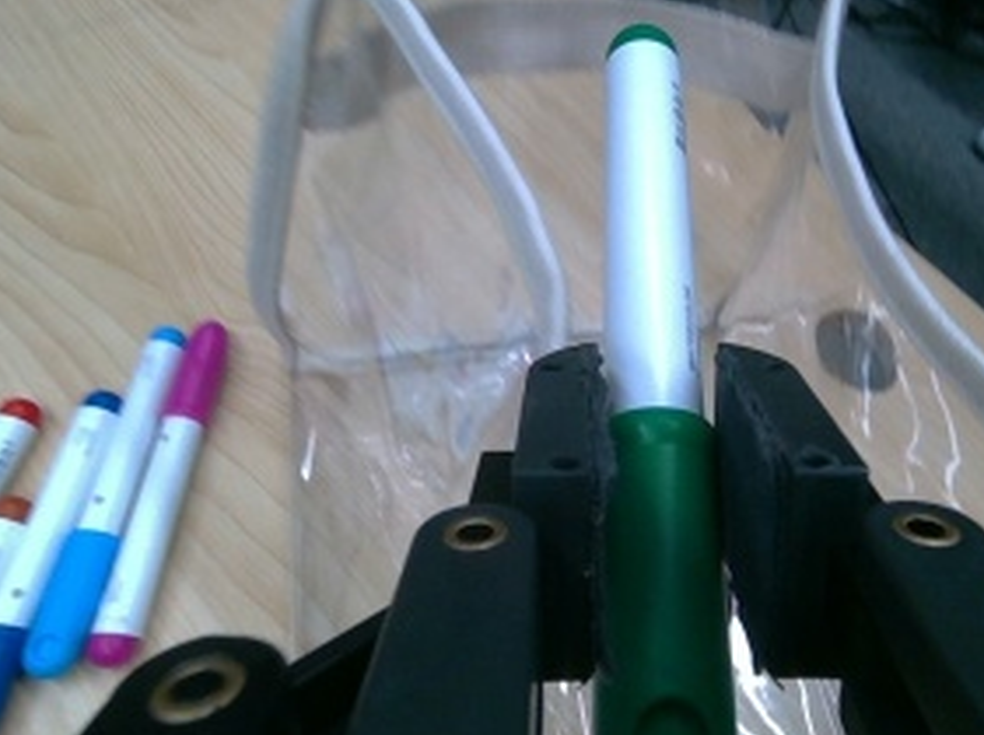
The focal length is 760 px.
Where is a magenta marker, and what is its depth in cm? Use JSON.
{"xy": [117, 624], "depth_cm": 25.0}
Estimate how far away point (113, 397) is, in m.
0.292
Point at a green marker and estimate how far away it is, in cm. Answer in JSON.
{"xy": [663, 677], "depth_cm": 7.9}
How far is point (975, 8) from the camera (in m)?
1.652
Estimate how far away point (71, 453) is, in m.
0.277
